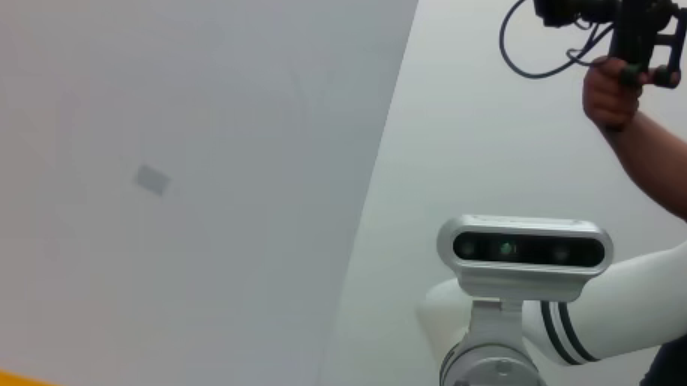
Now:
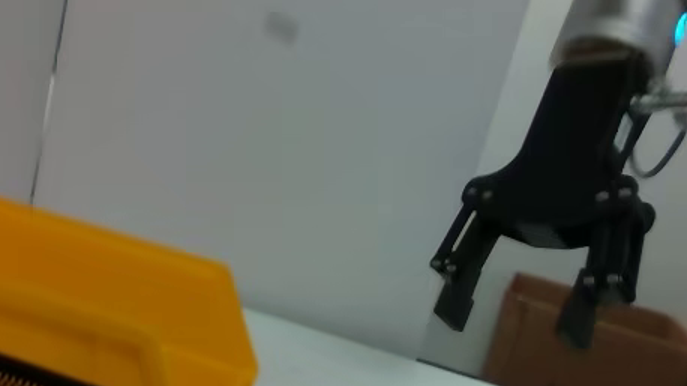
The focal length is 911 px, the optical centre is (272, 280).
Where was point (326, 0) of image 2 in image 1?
[194, 160]
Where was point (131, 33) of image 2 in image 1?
[9, 186]
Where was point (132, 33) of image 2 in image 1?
[10, 186]
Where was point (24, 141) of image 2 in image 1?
out of view
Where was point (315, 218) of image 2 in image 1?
[185, 362]
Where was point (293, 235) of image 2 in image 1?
[163, 378]
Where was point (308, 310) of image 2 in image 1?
out of view
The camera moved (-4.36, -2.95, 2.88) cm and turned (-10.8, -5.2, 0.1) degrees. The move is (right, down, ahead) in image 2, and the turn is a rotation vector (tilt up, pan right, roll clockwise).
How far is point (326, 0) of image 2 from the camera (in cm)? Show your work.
In image 1: (194, 160)
Lens distortion: small
Corrected for the turn = (194, 160) rotated by (10.8, 5.2, -0.1) degrees = (275, -21)
Parallax in x = 275 - 326 = -51 px
Pixels from centre = 275 - 272 = 3 px
Depth = (focal length × move right - pixels from centre × move ahead) / parallax = (911 × (-4.36) - 3 × 2.88) / (-51) = (-3971.96 - 8.64) / (-51) = -3980.6 / (-51) = 78.1 cm
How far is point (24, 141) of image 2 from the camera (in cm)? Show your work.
In image 1: out of view, so can't triangulate
Depth by eye ≈ 83.8 cm
